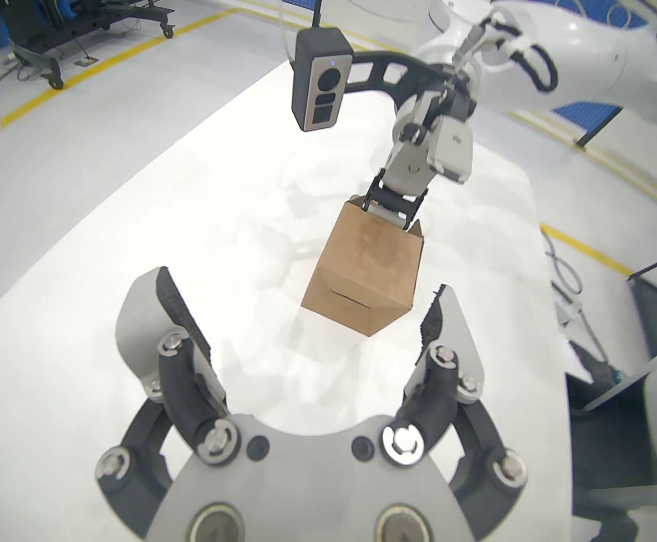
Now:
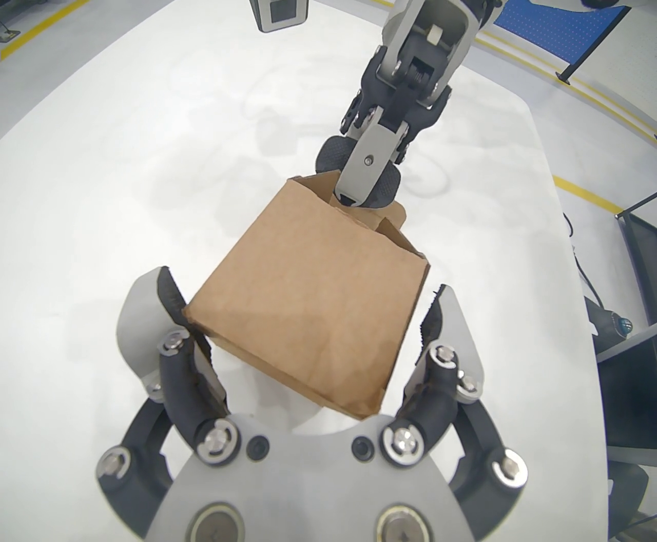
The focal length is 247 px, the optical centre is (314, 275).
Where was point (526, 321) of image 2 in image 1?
[507, 343]
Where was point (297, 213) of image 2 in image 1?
[356, 245]
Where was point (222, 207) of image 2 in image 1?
[293, 237]
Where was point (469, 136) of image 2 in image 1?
[473, 201]
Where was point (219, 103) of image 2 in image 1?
[292, 166]
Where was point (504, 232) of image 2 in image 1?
[495, 276]
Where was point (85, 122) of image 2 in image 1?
[204, 168]
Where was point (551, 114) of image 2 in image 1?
[566, 178]
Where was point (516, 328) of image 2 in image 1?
[498, 347]
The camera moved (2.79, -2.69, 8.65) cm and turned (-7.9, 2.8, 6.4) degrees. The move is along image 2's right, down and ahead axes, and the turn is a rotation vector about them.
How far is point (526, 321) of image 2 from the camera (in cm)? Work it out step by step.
In image 1: (507, 343)
Lens distortion: too large to triangulate
Depth by eye ≈ 22.2 cm
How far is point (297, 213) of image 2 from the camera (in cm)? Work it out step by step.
In image 1: (356, 245)
Lens distortion: small
With the camera's turn undone = (356, 245) rotated by (7.9, -2.8, -6.4) degrees = (339, 206)
Disparity in x = 339 - 297 = 42 px
Pixels from centre = 339 - 314 = 25 px
Depth = (focal length * move right - pixels from centre * move ahead) / disparity = (247 * 2.79 - 25 * 8.65) / 42 = (689.13 - 216.25) / 42 = 472.88 / 42 = 11.3 cm
